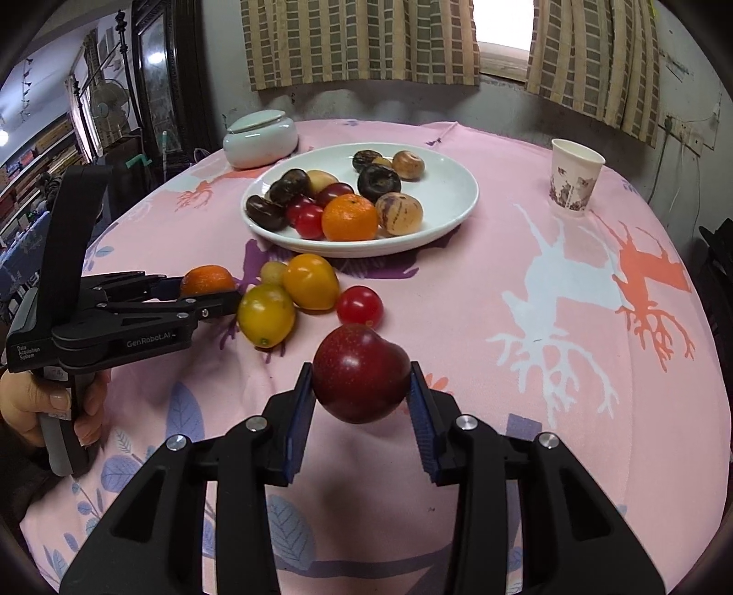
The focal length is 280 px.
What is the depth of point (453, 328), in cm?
18.5
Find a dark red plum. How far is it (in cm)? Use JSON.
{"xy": [361, 380], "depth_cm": 9.7}
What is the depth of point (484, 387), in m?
0.153
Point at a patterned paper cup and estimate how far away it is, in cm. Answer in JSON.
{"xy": [575, 176], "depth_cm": 23.0}
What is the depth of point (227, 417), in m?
0.152
